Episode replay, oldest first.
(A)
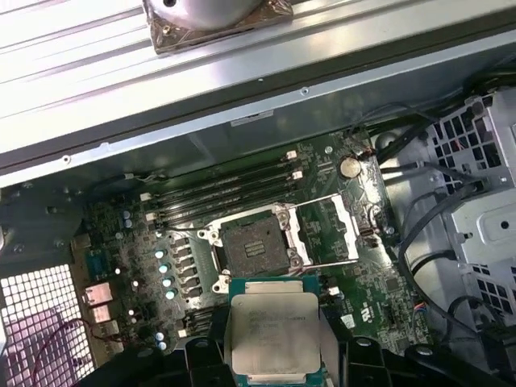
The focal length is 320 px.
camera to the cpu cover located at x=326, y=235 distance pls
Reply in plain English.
The camera is separated from the cpu cover located at x=326, y=235 by 31.9 cm.
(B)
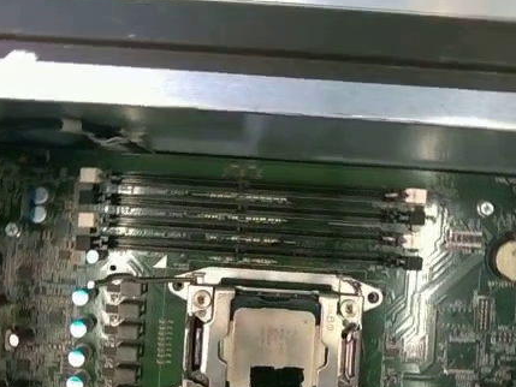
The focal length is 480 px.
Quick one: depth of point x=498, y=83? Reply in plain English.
The distance between the lens and point x=498, y=83 is 8.4 cm.
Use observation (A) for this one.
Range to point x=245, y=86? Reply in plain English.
Along the camera's viewing axis, point x=245, y=86 is 17.6 cm out.
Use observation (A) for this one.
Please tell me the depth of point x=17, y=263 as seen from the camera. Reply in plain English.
Measured from the camera, point x=17, y=263 is 22.6 cm away.
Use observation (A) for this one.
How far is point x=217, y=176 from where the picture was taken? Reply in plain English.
The depth of point x=217, y=176 is 32.3 cm.
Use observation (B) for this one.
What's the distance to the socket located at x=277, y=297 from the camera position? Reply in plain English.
From the lens, the socket located at x=277, y=297 is about 22.6 cm away.
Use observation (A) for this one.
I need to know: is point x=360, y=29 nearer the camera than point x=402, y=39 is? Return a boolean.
false
